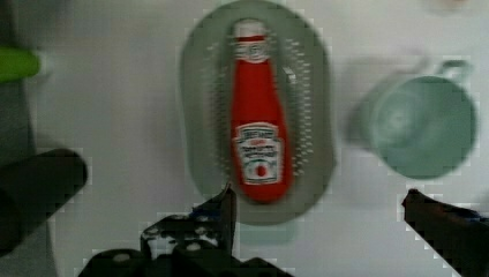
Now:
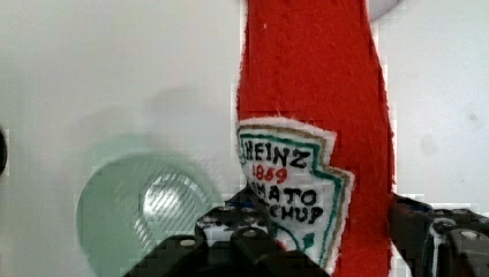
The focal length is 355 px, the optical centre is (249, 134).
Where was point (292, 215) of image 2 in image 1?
moved
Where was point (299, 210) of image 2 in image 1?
moved
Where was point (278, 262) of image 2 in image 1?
on the gripper
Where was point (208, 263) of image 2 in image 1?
on the gripper
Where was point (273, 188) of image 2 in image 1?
moved
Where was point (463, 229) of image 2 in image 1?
on the gripper
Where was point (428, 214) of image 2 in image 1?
on the gripper
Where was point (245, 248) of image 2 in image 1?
on the gripper
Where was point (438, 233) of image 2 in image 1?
on the gripper
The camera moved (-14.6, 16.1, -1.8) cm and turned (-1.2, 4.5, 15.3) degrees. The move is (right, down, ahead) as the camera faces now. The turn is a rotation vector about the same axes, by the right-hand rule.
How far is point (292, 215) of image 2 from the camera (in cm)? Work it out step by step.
In image 1: it moved, so can't triangulate
Estimated depth ≈ 14.1 cm
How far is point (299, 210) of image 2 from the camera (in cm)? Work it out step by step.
In image 1: it moved, so can't triangulate
Estimated depth ≈ 14.1 cm
